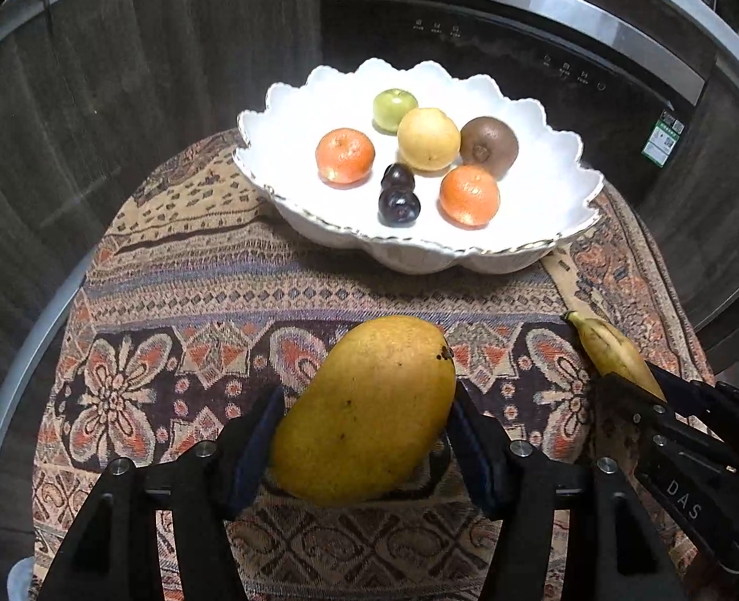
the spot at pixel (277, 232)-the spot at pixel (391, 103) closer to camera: the spot at pixel (277, 232)
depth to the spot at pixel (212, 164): 10.7 in
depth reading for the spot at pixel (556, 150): 8.9 in
